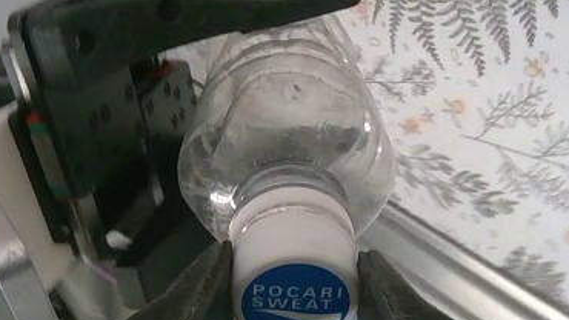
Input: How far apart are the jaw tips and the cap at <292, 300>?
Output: 1.8 cm
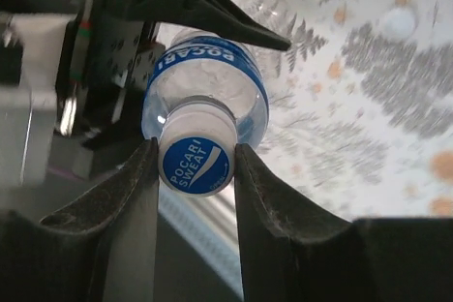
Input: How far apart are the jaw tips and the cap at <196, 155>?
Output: 2.5 cm
